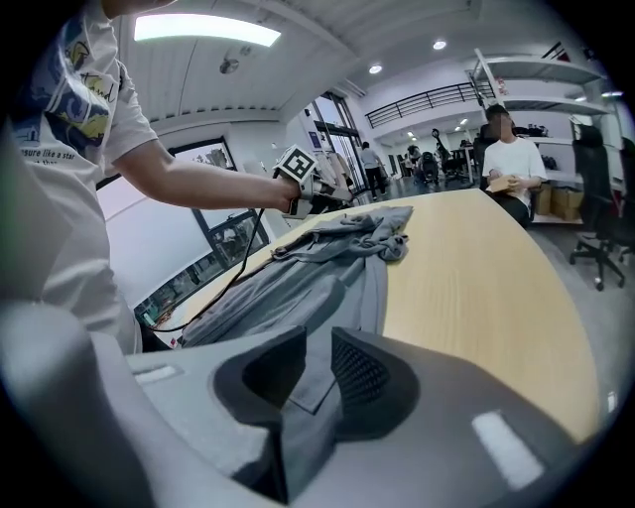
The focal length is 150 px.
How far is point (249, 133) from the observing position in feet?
6.995

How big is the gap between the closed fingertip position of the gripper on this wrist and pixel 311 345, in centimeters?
8.7

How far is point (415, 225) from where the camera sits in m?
0.371

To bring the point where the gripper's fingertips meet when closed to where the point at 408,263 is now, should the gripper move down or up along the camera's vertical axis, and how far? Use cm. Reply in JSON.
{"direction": "up", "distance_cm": 3.8}

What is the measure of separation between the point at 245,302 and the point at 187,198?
0.820ft

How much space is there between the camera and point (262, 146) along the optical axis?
2.340 m

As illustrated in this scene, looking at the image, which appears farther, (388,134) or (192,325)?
(388,134)

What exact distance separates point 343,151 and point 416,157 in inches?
97.87

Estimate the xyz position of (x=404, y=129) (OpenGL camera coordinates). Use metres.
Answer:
(3.912, 5.755, -5.081)

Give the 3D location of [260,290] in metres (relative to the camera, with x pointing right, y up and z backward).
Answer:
(-0.141, -0.085, -0.344)

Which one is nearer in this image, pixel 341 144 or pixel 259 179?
pixel 259 179

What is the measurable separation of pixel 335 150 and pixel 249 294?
5.480 metres

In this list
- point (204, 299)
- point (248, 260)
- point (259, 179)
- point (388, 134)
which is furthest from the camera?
point (388, 134)

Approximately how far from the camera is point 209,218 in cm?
206.1

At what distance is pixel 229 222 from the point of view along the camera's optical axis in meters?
2.307

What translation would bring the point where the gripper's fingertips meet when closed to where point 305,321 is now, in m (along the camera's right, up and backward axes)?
(-0.012, -0.039, -0.090)

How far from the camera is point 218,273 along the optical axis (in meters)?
2.202

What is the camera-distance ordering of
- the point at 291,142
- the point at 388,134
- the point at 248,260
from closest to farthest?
the point at 248,260, the point at 291,142, the point at 388,134

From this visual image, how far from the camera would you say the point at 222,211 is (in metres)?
2.206

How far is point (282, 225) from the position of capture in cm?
230.4

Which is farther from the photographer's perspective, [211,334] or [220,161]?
[220,161]

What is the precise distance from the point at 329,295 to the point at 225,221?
2650mm

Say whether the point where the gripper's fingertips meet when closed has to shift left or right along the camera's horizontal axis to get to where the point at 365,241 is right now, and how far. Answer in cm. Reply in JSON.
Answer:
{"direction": "right", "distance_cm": 10.0}

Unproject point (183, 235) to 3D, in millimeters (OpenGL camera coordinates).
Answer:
(-2025, 292, -1775)

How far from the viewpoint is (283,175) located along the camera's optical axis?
311 millimetres

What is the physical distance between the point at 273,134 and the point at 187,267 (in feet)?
9.526

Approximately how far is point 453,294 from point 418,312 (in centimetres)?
5.8
